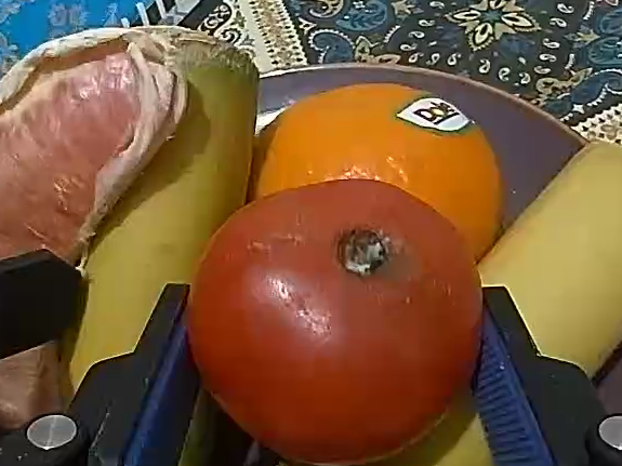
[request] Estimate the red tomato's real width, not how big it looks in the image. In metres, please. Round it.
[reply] 0.05
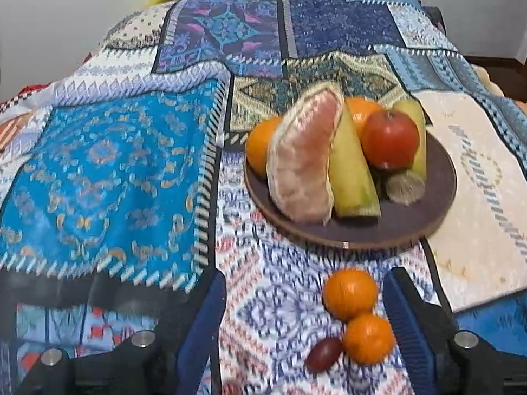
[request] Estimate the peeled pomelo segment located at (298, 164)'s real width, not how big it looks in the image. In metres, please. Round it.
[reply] 0.04
